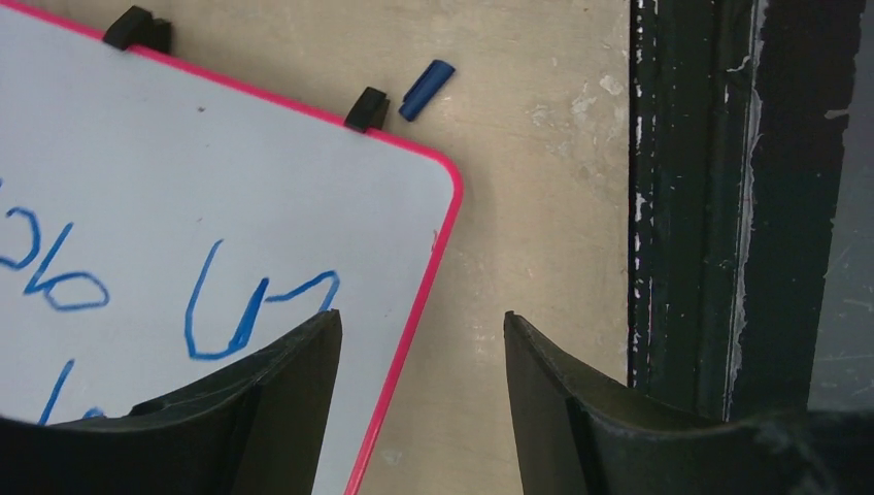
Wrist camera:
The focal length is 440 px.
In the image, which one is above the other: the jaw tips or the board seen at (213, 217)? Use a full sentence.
The board seen at (213, 217) appears above the jaw tips in the image.
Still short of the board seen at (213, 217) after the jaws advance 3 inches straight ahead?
yes
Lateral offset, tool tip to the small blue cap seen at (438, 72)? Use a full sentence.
The horizontal offset in the image from the tool tip to the small blue cap seen at (438, 72) is 0.2 inches right.
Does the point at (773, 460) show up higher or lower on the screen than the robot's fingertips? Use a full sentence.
The point at (773, 460) is lower in the frame.
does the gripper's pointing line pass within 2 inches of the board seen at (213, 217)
no
